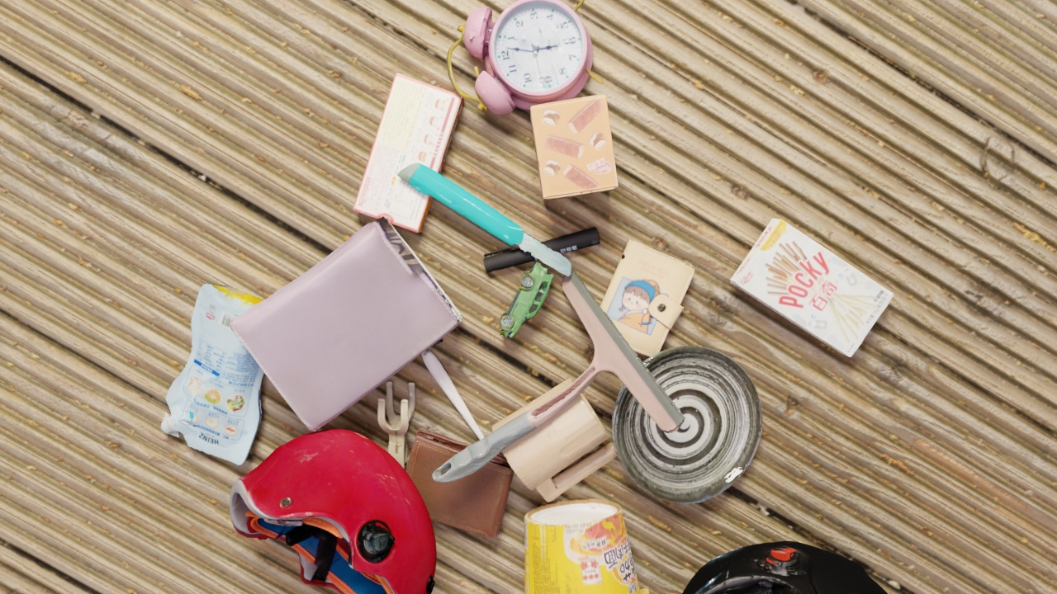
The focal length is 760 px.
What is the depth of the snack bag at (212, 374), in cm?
85.5
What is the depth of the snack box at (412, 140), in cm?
82.9
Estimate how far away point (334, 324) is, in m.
0.758
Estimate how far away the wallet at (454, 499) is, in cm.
86.3
